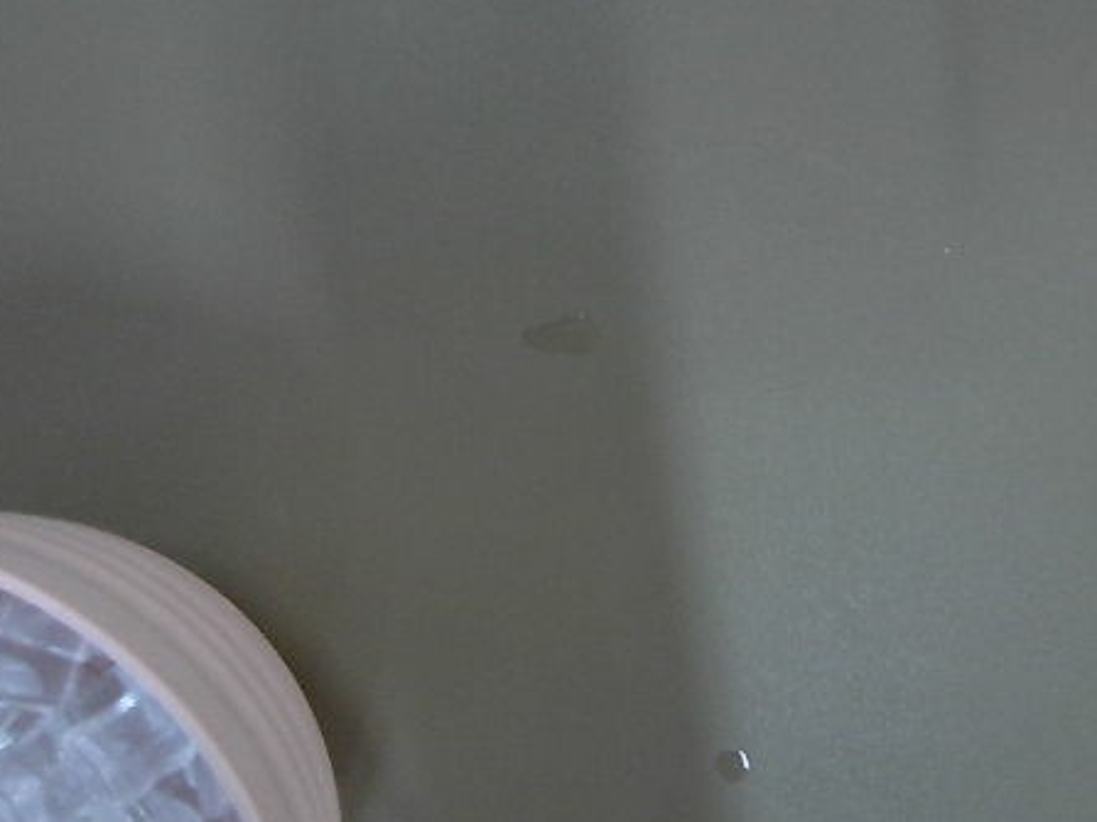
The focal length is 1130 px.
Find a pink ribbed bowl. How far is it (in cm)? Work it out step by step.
Position in the image: (116, 592)
Endpoints: (2, 513), (339, 820)
Span in pixels = √((339 − 2)² + (820 − 513)²) = 456 px
True span ≈ 11.5 cm
Depth = focal length × true span / span in pixels = 1130 × 11.5 / 456 = 28.5 cm
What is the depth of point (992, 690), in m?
0.331
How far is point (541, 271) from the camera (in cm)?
32.7
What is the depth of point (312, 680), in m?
0.345
